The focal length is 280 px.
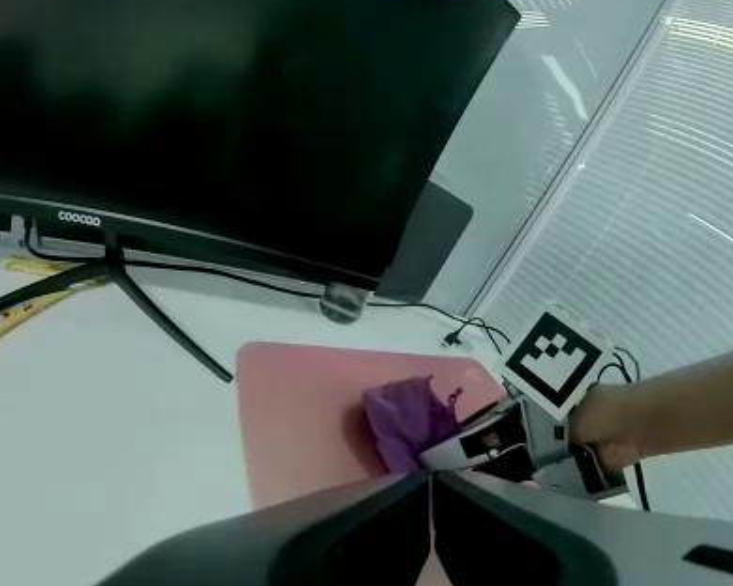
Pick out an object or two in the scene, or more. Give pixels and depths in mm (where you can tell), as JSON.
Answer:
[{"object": "purple cloth", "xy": [403, 419], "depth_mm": 250}, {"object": "dark monitor", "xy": [192, 59]}]

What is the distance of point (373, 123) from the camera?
255 mm

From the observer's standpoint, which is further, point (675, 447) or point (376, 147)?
point (376, 147)

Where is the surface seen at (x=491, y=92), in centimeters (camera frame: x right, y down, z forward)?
(21.9, -39.9, 46.7)

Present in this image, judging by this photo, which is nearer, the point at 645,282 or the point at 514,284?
the point at 645,282

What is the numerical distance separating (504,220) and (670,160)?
0.421 meters

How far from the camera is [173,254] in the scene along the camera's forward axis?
39.3 cm

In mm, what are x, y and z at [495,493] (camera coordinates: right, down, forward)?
(38, 62, 68)

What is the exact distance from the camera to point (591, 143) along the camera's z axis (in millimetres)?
551

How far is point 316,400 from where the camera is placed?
297 millimetres

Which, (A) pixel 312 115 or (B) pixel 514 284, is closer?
(A) pixel 312 115

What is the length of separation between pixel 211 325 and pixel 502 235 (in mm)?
647

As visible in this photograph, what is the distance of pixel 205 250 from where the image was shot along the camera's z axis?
0.864 ft

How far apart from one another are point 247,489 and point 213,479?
27 mm

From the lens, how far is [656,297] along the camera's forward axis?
0.382 m

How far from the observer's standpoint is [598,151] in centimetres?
54.3

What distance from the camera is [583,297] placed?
52.4 cm

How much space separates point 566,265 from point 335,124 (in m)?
0.606
